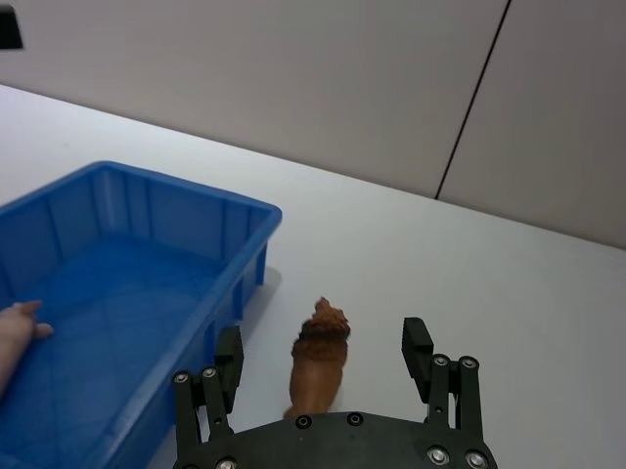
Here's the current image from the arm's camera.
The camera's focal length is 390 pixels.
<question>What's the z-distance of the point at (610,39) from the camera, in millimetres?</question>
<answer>The distance between the lens and the point at (610,39) is 424 mm.</answer>
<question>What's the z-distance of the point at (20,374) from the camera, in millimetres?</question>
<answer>The distance between the lens and the point at (20,374) is 239 mm.</answer>
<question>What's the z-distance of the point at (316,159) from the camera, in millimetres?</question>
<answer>The distance between the lens and the point at (316,159) is 592 mm.</answer>
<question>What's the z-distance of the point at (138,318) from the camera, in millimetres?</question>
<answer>The distance between the lens and the point at (138,318) is 294 mm.</answer>
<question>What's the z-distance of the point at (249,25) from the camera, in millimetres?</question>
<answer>The distance between the lens and the point at (249,25) is 521 mm.</answer>
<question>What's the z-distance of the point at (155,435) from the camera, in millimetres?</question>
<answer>The distance between the lens and the point at (155,435) is 208 mm.</answer>
